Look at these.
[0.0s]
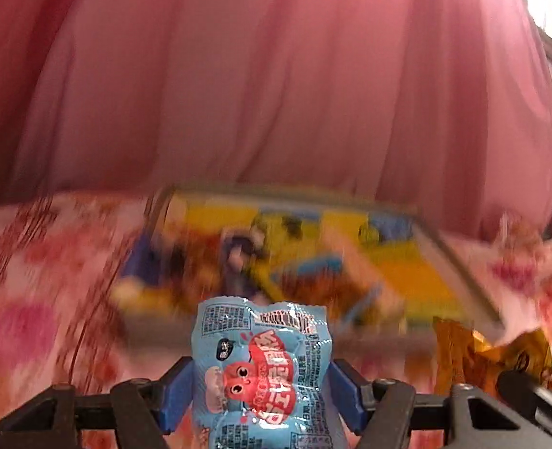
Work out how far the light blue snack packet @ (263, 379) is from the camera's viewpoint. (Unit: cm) approx. 12.7 centimetres
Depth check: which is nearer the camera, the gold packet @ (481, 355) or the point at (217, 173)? the gold packet @ (481, 355)
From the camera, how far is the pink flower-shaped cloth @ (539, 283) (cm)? approx. 47.3 centimetres
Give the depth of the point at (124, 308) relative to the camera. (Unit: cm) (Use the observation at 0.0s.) approx. 22.5 centimetres
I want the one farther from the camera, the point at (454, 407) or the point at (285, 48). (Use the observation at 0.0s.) the point at (285, 48)
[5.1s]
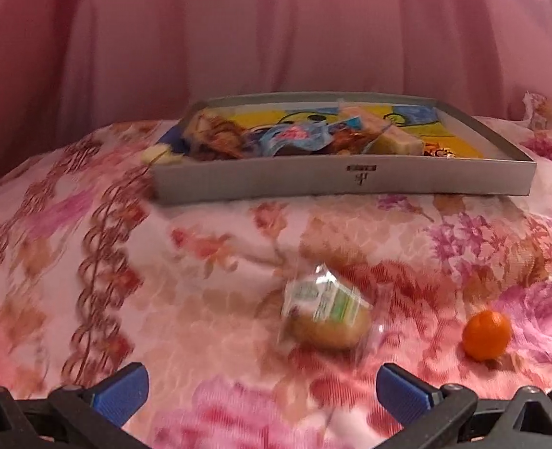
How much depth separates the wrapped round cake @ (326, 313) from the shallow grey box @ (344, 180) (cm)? approx. 7.4 centimetres
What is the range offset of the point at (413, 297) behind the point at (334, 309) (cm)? approx. 4.4 centimetres
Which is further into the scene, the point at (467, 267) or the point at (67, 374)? the point at (467, 267)
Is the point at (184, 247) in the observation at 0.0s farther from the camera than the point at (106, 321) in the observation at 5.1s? yep
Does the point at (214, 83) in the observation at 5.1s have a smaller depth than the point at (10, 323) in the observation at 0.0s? nope
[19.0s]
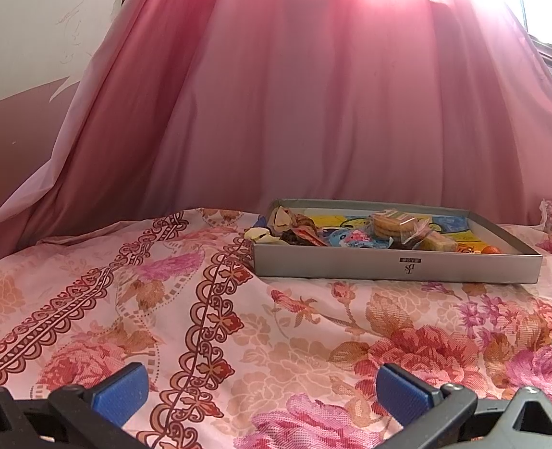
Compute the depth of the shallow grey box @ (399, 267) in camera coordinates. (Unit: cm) approx. 35.7 centimetres
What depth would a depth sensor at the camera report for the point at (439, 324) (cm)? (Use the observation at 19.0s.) approx. 30.6 centimetres
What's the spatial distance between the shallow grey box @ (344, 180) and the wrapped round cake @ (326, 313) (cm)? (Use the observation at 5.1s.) approx. 11.7 centimetres
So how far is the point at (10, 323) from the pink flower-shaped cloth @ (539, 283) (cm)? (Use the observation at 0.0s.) approx. 70.2 centimetres
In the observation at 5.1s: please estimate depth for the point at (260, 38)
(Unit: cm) approx. 55.6 centimetres
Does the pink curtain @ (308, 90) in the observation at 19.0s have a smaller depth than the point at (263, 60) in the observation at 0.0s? nope
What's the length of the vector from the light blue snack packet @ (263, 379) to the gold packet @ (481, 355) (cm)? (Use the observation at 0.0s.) approx. 11.7 centimetres
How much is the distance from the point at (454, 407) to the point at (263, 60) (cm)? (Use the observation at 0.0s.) approx. 53.2 centimetres
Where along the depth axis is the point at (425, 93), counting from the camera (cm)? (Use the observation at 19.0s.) approx. 64.0 centimetres
